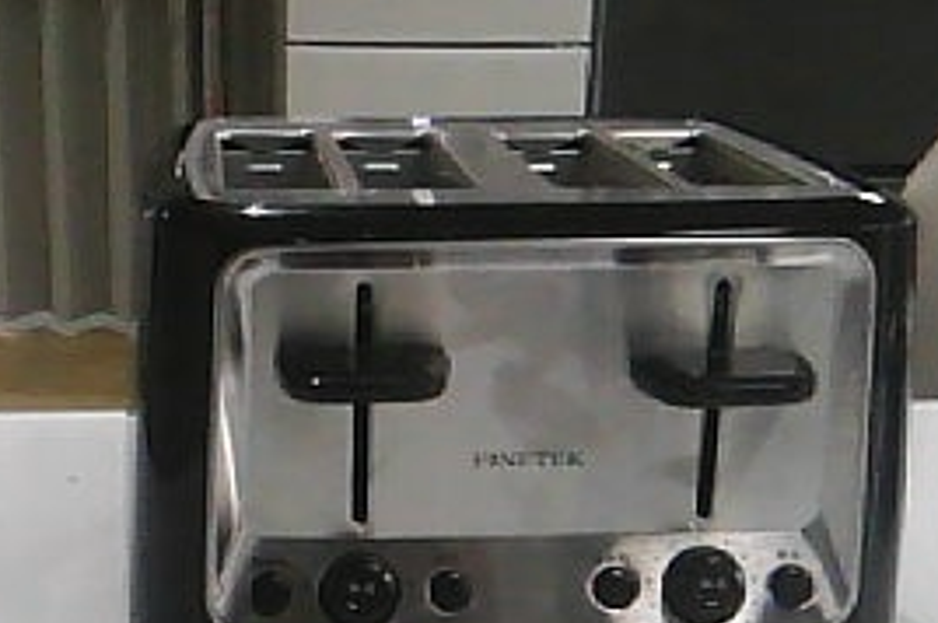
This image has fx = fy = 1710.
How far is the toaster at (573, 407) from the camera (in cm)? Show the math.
Physical span ≈ 24.9 cm
Edges: (141, 407), (904, 407)
Span in the image = 904 − 141 = 763 px
Depth = focal length × physical span / span in the image = 1710 × 24.9 / 763 = 55.8 cm
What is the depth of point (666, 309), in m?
0.547
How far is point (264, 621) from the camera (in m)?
0.569
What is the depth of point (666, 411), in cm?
55.9
